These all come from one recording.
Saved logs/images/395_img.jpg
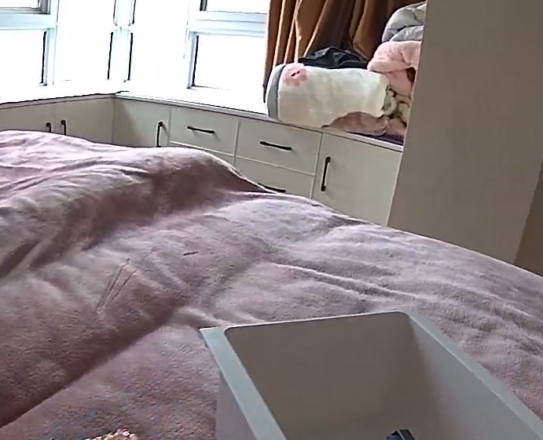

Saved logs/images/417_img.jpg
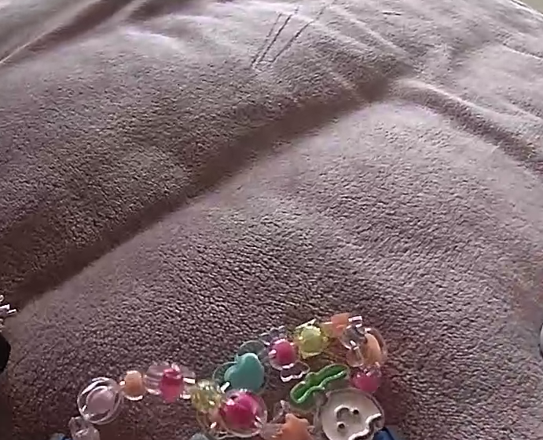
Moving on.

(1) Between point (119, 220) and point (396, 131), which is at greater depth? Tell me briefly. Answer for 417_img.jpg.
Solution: Point (396, 131) is further away.
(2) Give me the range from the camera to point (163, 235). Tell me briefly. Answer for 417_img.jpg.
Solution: Looks like 15.9cm.
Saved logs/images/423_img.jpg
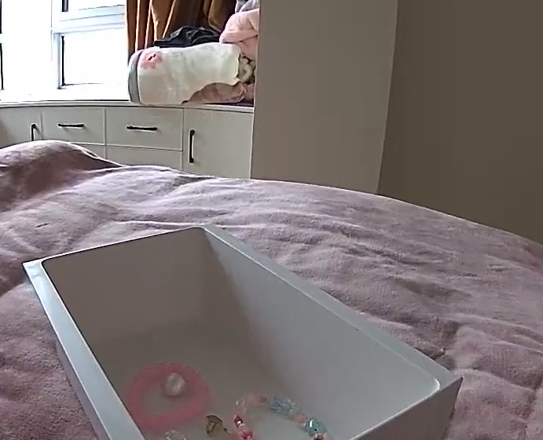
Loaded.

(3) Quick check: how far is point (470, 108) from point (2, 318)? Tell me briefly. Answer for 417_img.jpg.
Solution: They're about 24.5cm apart.
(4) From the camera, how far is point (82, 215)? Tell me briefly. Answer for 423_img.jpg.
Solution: It's 68.3cm away.
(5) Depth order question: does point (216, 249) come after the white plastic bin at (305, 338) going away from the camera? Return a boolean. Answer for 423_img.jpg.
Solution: true
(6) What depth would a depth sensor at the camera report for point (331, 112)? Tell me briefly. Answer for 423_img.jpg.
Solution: Roughly 132.8cm.
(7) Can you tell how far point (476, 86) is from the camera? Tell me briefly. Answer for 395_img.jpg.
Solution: That's 114.9cm.
